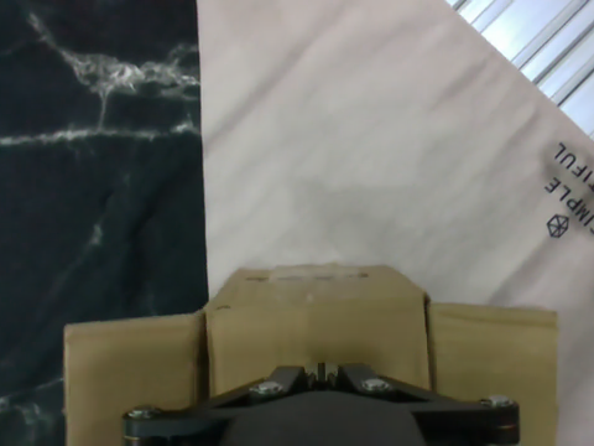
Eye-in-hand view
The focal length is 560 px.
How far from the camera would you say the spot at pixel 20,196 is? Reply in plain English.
The distance between the lens and the spot at pixel 20,196 is 40.6cm.
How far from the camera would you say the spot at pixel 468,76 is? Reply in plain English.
The distance between the lens and the spot at pixel 468,76 is 39.8cm.
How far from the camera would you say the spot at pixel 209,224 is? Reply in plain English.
The distance between the lens and the spot at pixel 209,224 is 40.6cm.
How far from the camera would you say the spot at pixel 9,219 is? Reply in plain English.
The distance between the lens and the spot at pixel 9,219 is 40.7cm.
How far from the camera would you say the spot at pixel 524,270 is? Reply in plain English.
The distance between the lens and the spot at pixel 524,270 is 40.2cm.
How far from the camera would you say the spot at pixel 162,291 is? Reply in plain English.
The distance between the lens and the spot at pixel 162,291 is 40.8cm.
